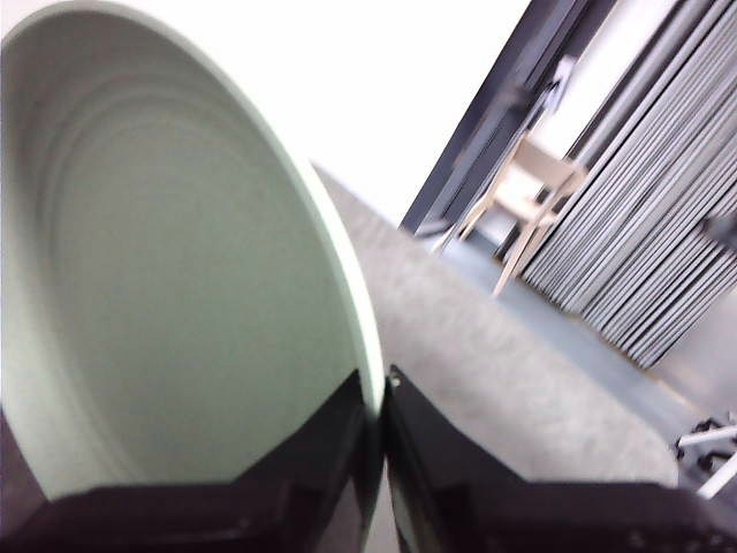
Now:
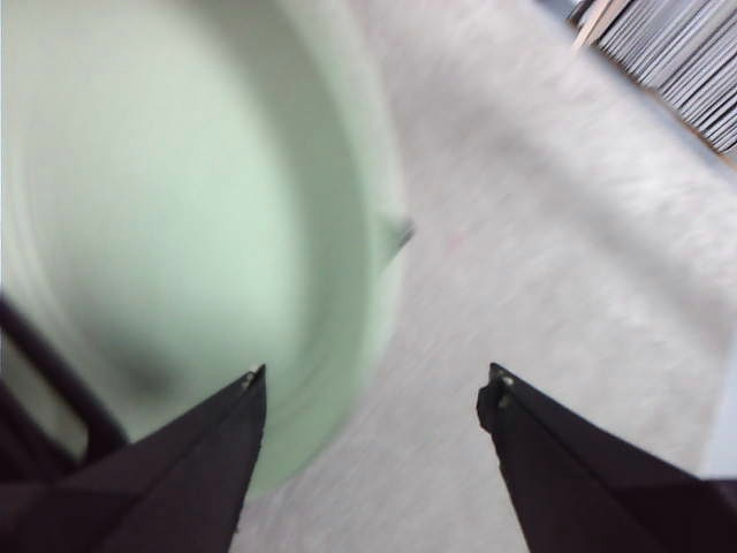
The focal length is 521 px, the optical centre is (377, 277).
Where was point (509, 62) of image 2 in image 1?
[441, 319]
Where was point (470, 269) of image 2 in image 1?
hidden
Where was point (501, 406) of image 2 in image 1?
on the gripper
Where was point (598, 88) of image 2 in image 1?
[517, 336]
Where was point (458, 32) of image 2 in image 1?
[398, 296]
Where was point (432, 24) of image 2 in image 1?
[375, 291]
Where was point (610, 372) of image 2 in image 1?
out of view
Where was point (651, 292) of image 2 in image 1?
hidden
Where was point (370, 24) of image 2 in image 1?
hidden
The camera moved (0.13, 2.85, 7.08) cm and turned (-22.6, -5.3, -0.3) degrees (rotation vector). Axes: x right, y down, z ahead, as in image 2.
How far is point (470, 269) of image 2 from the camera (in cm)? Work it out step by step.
Same point in image 1: hidden, so can't triangulate
Depth by eye ~ 39.9 cm
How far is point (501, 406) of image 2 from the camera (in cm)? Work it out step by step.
Same point in image 1: it moves with the camera, so can't triangulate
Depth by eye ~ 12.0 cm
